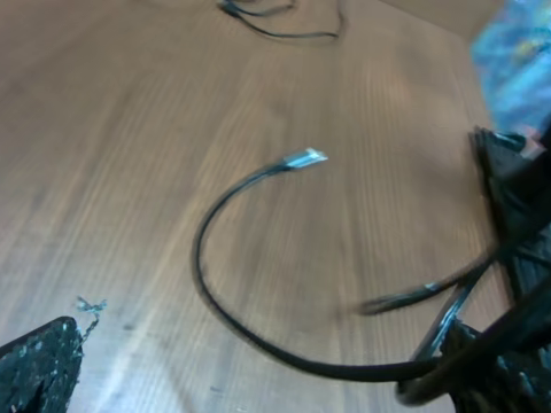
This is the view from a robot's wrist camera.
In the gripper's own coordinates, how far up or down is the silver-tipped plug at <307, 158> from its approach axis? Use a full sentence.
The up/down offset of the silver-tipped plug at <307, 158> from the tool axis, in the tool frame, is 7.4 cm down.
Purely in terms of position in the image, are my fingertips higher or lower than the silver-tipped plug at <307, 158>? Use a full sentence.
The fingertips are lower in the image.
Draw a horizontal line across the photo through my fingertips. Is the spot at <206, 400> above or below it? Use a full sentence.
In the photo, the spot at <206, 400> is below the fingertips.
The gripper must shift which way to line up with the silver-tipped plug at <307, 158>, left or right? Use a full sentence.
In the photo, the silver-tipped plug at <307, 158> is found to the right of the gripper.
